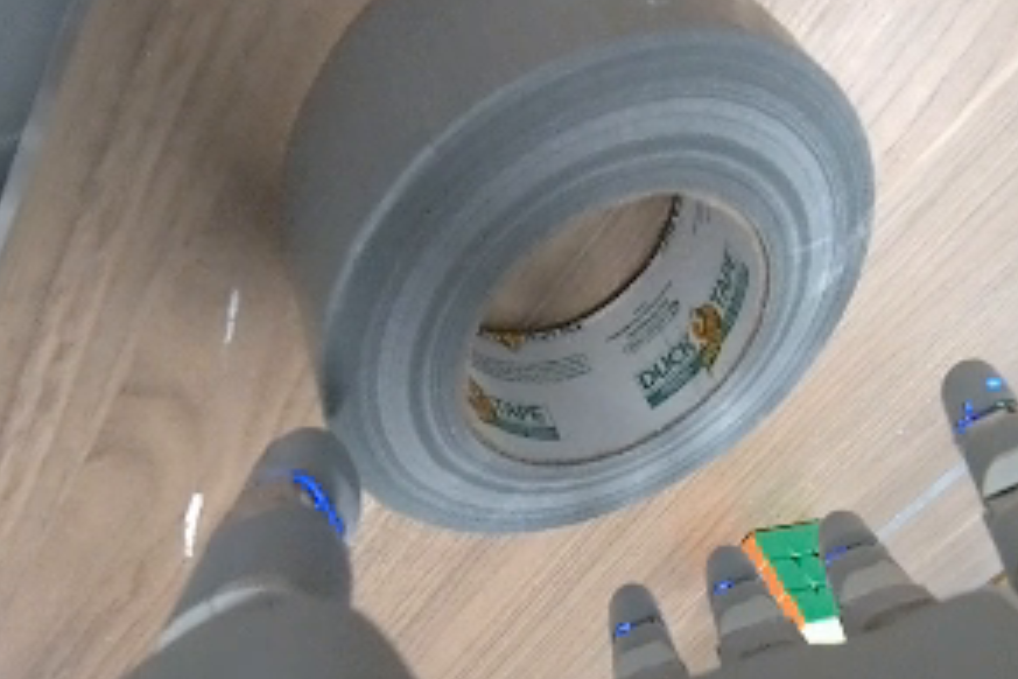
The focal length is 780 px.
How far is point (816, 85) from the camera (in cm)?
15.3
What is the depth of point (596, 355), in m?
0.237
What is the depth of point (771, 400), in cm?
22.7
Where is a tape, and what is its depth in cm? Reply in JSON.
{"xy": [557, 82], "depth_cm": 13.3}
